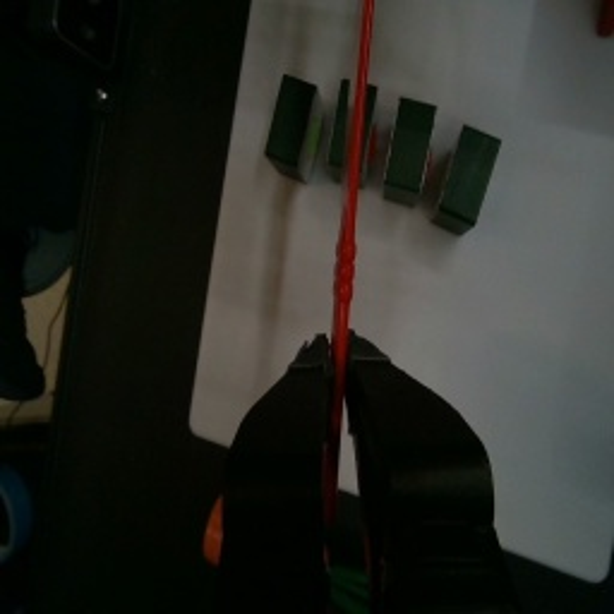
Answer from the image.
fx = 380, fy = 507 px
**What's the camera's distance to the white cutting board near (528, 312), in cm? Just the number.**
22.3

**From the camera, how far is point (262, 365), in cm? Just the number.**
24.8

